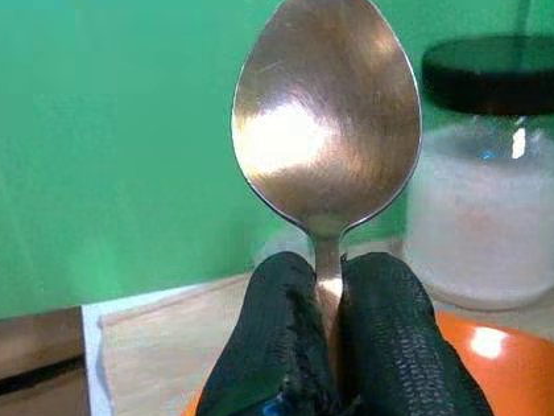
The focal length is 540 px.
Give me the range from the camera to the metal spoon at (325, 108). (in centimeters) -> 11.7 centimeters
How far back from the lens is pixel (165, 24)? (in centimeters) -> 33.6 centimeters
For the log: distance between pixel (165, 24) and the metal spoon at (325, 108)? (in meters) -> 0.250 meters
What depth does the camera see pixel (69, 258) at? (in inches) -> 14.9 inches
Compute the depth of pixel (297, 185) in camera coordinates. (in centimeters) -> 11.7 centimeters
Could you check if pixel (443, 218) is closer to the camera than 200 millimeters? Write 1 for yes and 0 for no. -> 0
